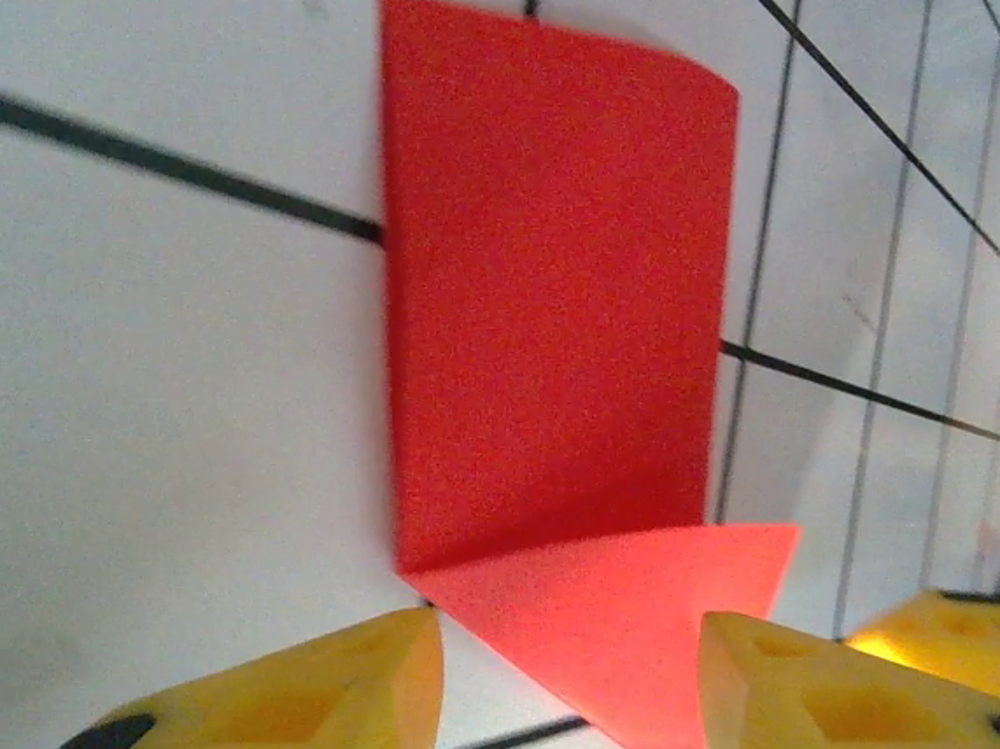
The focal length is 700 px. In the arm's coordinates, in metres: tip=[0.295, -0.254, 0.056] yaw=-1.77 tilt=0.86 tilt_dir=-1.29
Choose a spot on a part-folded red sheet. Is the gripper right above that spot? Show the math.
Part-folded red sheet: at (557, 160)
Spot straight below the gripper: (381, 558)
Error right in the image ≈ 0.043 m
Error up in the image ≈ 0.077 m
Image right, in the arm's axes = (cos(yaw), sin(yaw)) = (cos(-1.77), sin(-1.77)) = (-0.198, -0.980)
Image up, in the arm's axes = (-sin(yaw), cos(yaw)) = (0.980, -0.198)
Move = error right × image right + error up × image up = 0.043 × (-0.198, -0.980) + 0.077 × (0.980, -0.198) = (0.067, -0.057) m
Target = tip + move = (0.295, -0.254) + (0.067, -0.057) = (0.362, -0.311) m
Distance to move = √(0.067² + (-0.057)²) = 0.088 m
Lined up (within 0.02 m)? 0.088 ≥ 0.02, so no
